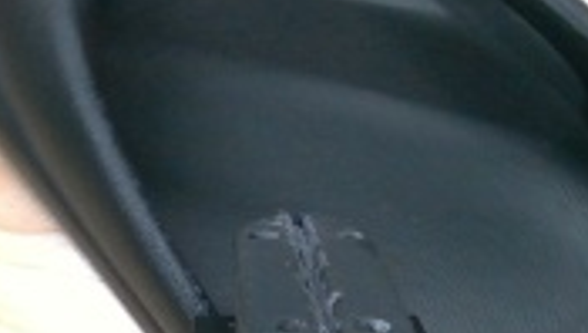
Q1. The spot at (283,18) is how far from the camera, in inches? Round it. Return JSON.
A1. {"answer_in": 8}

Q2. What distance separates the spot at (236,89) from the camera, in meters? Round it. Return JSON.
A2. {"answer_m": 0.19}

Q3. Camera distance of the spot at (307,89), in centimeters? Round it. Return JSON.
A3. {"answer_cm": 19}

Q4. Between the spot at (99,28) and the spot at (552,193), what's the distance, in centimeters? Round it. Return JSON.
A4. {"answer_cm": 12}

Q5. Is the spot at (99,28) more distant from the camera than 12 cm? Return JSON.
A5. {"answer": true}

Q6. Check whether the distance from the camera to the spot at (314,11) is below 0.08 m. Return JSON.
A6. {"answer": false}

